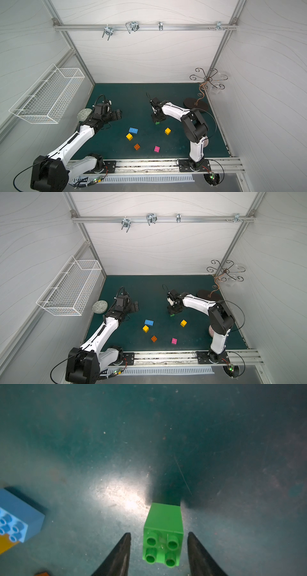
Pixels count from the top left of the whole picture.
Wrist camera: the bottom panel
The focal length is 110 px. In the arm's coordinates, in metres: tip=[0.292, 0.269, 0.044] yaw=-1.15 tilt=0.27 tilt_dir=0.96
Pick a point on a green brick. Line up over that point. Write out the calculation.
Green brick: at (163, 516)
Going straight down, the gripper lands at: (156, 539)
Error right in the picture ≈ 0.006 m
Error up in the picture ≈ 0.017 m
Picture right, in the arm's axes = (cos(yaw), sin(yaw)) = (cos(-1.15), sin(-1.15)) = (0.408, -0.913)
Picture up, in the arm's axes = (-sin(yaw), cos(yaw)) = (0.913, 0.408)
Move = error right · picture right + error up · picture up = 0.006 · (0.408, -0.913) + 0.017 · (0.913, 0.408) = (0.018, 0.001) m
Goal = tip + move = (0.292, 0.269) + (0.018, 0.001) = (0.310, 0.270) m
Distance to move = √(0.018² + 0.001²) = 0.018 m
Lined up before the move (within 0.02 m)? 0.018 < 0.02, so yes
